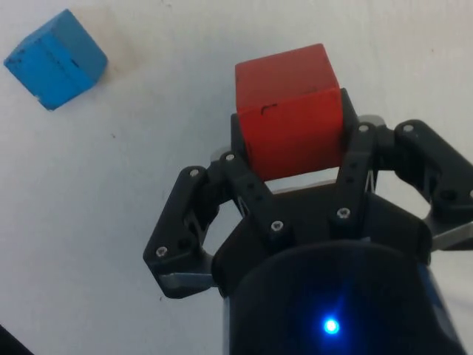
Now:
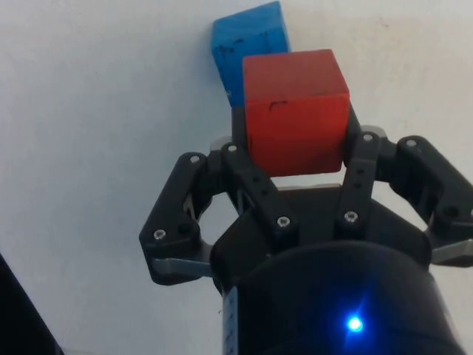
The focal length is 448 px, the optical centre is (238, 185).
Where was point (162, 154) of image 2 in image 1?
[39, 165]
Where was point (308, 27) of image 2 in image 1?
[104, 25]
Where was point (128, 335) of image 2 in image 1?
[92, 337]
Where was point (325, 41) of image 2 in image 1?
[124, 33]
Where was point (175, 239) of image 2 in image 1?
moved
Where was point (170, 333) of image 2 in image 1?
[128, 328]
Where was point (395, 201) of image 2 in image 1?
hidden
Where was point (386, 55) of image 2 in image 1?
[183, 32]
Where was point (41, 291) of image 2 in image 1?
[1, 310]
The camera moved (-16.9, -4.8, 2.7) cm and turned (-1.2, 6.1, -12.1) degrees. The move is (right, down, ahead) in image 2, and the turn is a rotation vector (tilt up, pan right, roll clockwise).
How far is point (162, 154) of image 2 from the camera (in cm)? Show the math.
Same point in image 1: (39, 165)
Lens distortion: small
Corrected for the turn = (39, 165) rotated by (1.2, -6.1, 12.1) degrees = (-11, 105)
Disparity in x = -11 - 162 = -173 px
Pixels from centre = -11 - 238 = -249 px
Depth = (focal length * move right - pixels from centre * move ahead) / disparity = (448 * (-16.9) - (-249) * 2.7) / (-173) = (-7571.2 - (-672.3)) / (-173) = -6898.9 / (-173) = 39.9 cm
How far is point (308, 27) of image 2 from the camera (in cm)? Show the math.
Same point in image 1: (104, 25)
Lens distortion: small
Corrected for the turn = (104, 25) rotated by (1.2, -6.1, 12.1) degrees = (89, -22)
Disparity in x = 89 - 308 = -219 px
Pixels from centre = 89 - 238 = -149 px
Depth = (focal length * move right - pixels from centre * move ahead) / disparity = (448 * (-16.9) - (-149) * 2.7) / (-219) = (-7571.2 - (-402.3)) / (-219) = -7168.9 / (-219) = 32.7 cm
